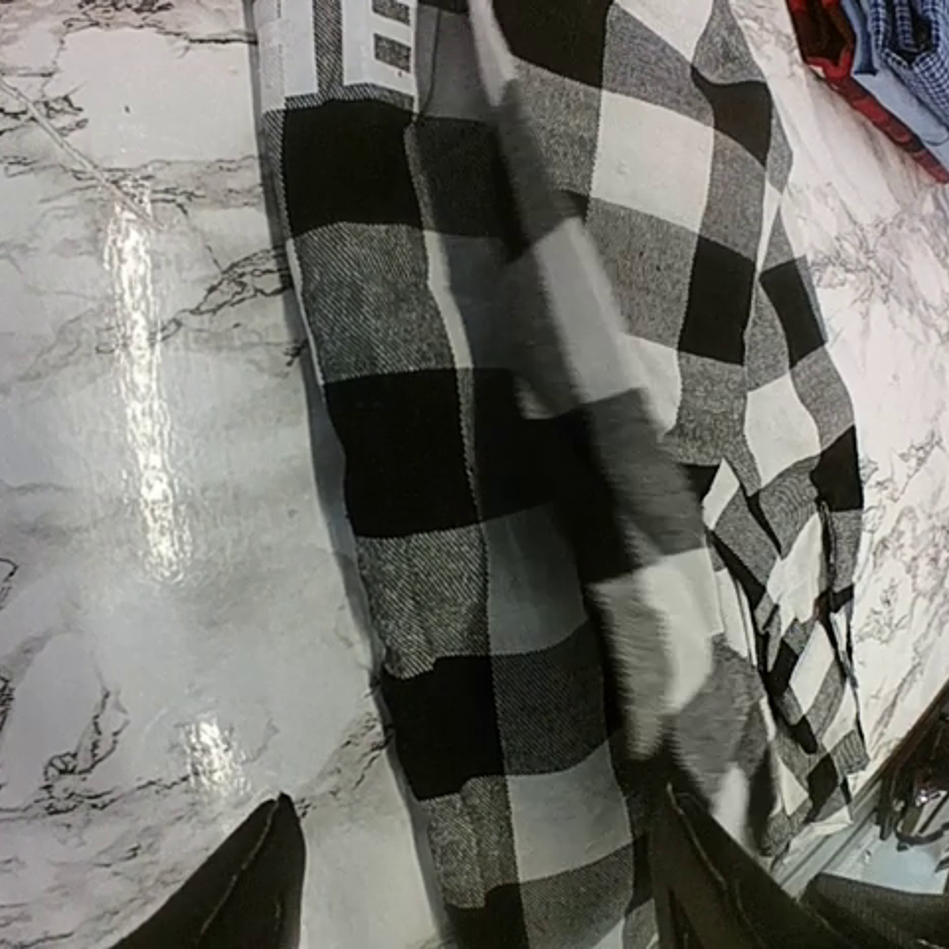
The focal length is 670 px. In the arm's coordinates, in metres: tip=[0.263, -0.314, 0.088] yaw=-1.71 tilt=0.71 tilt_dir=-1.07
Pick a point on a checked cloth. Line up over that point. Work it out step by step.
Checked cloth: at (588, 400)
Spot straight below the gripper: (299, 694)
Gap right in the picture ≈ 0.067 m
Gap up in the picture ≈ 0.073 m
Picture right, in the arm's axes = (cos(yaw), sin(yaw)) = (cos(-1.71), sin(-1.71)) = (-0.139, -0.990)
Picture up, in the arm's axes = (-sin(yaw), cos(yaw)) = (0.990, -0.139)
Move = gap right × picture right + gap up × picture up = 0.067 × (-0.139, -0.990) + 0.073 × (0.990, -0.139) = (0.063, -0.076) m
Target = tip + move = (0.263, -0.314) + (0.063, -0.076) = (0.326, -0.390) m
Distance to move = √(0.063² + (-0.076)²) = 0.099 m
Already lined up (within 0.02 m)? 0.099 ≥ 0.02, so no
